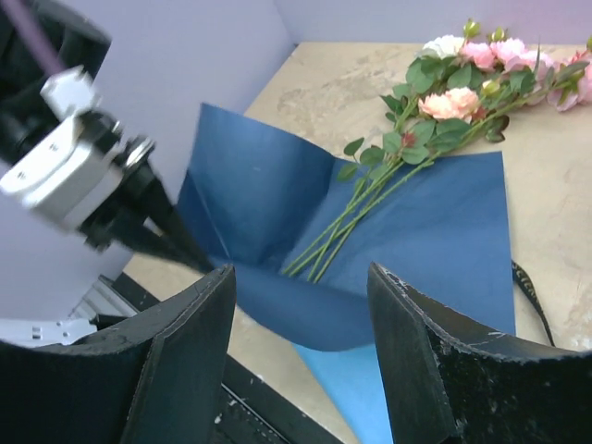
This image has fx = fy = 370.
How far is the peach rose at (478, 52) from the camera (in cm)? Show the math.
Real size ≈ 6.0 cm
Edge pixels: (466, 43), (494, 64)
Size in the image = √((494 − 466)² + (64 − 43)²) = 35 px
Distance from the camera = focal length × real size ÷ size in the image = 370 × 6.0 ÷ 35 = 63.4 cm
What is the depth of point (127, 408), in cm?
6.1
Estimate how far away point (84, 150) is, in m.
0.181
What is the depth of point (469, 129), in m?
0.541
